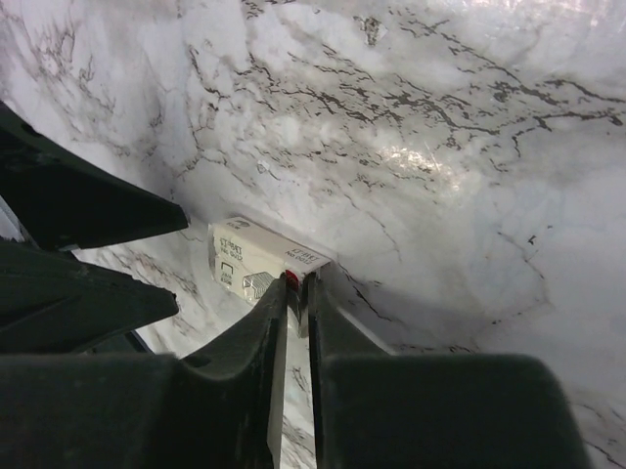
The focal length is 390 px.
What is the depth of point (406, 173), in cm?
11.6
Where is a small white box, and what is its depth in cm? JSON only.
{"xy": [252, 256], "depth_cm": 15.7}
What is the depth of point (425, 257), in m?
0.120
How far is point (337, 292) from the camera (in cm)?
15.1
